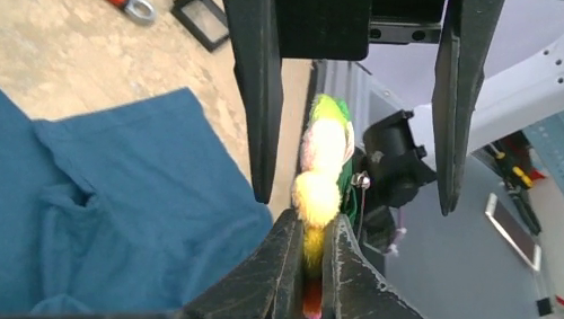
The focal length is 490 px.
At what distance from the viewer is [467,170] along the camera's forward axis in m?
0.895

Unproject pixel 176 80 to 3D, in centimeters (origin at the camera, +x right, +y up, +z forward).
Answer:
(-11.4, 8.8, 55.2)

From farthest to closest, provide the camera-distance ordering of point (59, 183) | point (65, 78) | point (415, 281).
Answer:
point (415, 281), point (65, 78), point (59, 183)

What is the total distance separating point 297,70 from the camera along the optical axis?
713mm

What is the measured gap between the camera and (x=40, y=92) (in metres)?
0.447

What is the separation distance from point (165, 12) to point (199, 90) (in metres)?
0.110

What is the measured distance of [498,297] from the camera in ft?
2.468

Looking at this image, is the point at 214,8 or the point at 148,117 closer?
the point at 148,117

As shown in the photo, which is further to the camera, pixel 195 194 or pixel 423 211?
pixel 423 211

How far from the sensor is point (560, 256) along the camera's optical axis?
8.027ft

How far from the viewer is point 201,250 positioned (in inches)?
17.45

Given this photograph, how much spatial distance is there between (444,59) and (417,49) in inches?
25.47

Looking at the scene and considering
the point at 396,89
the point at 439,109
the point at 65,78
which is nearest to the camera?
the point at 439,109

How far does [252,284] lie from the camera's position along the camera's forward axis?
0.090 metres

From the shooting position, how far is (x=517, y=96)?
441 millimetres

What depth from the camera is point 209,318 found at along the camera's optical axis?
0.072 metres

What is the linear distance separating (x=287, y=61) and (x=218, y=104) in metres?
0.173

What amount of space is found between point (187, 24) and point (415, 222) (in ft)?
1.365

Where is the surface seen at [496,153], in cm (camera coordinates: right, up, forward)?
(46.5, 1.2, 100.4)

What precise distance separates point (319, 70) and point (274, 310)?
0.682 metres

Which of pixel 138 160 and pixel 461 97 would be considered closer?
pixel 461 97

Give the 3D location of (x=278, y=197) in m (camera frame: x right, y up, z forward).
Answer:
(-0.003, -0.043, 0.565)

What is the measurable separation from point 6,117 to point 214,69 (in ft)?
0.796
